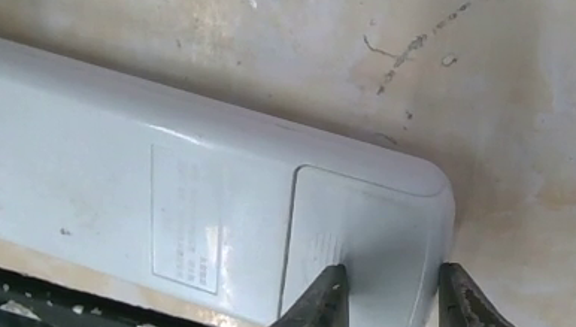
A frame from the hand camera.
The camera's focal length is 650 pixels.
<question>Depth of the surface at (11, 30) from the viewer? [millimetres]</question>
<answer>179 mm</answer>
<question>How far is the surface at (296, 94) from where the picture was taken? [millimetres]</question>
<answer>154 mm</answer>
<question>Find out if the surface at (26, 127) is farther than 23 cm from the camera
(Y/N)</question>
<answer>N</answer>
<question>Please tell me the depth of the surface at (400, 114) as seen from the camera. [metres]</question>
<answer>0.146 m</answer>
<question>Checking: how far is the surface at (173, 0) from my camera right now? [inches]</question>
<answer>6.2 in</answer>
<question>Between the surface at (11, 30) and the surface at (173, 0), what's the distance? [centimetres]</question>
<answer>4.8 cm</answer>
